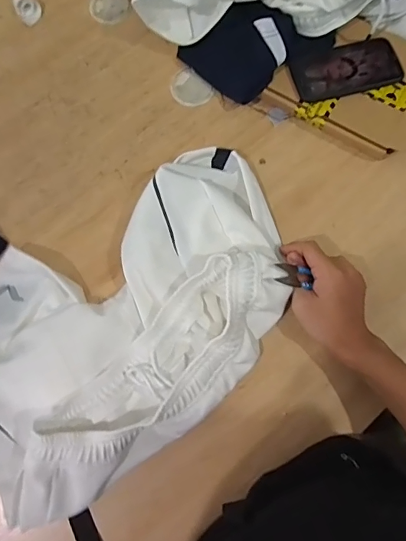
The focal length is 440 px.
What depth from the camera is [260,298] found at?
21.19 inches

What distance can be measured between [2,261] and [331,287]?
414 mm

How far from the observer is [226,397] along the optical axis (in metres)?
0.568

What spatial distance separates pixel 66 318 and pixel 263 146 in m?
0.366

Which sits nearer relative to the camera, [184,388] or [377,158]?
[184,388]

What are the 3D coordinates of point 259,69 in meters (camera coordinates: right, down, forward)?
(0.082, -0.287, 0.613)

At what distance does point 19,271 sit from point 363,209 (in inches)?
18.62

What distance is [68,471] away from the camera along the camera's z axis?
0.508 metres

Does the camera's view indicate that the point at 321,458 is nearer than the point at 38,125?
Yes

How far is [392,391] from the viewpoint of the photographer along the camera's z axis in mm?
501

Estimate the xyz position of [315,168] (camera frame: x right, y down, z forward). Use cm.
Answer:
(16.3, -14.9, 63.5)

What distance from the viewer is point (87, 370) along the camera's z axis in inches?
21.02

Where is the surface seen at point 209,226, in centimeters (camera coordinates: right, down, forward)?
(0.8, -5.9, 57.7)

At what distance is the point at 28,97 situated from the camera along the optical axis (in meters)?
0.651

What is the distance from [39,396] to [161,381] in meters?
0.147

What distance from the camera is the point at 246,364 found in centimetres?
55.8

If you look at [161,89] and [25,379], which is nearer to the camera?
[25,379]

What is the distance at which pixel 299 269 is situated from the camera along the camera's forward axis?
1.800ft

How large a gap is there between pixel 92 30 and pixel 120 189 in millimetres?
279

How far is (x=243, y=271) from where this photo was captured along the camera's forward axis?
524 mm

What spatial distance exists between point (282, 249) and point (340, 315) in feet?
0.401
